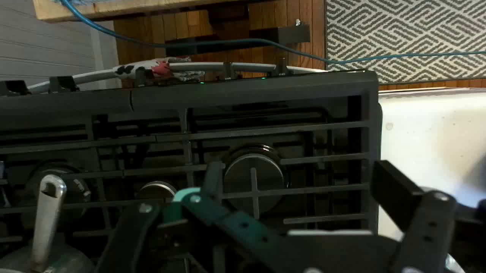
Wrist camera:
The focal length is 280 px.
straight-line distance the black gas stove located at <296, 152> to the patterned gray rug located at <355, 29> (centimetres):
132.0
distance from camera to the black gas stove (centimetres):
48.6
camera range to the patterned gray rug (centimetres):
152.7
